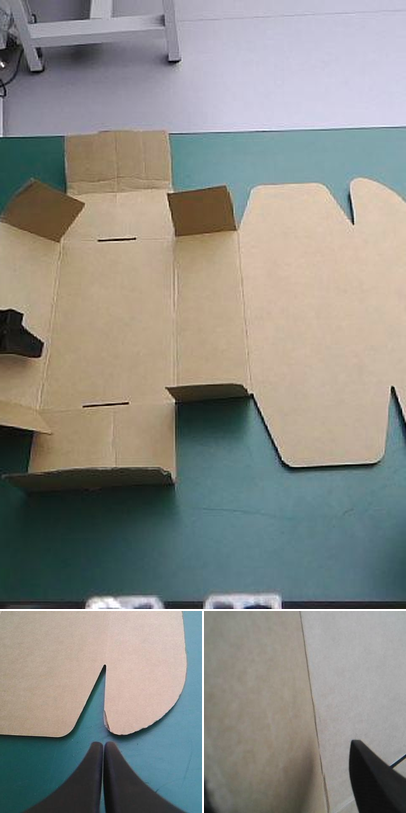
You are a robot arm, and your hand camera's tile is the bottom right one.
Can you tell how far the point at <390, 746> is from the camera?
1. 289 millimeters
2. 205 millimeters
2. 205 millimeters
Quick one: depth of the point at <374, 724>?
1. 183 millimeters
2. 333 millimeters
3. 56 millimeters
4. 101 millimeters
1. 183 millimeters
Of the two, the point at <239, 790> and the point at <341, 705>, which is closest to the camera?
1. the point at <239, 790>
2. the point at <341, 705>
1. the point at <239, 790>
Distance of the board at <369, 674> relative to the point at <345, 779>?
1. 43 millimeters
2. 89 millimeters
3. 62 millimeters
2. 89 millimeters
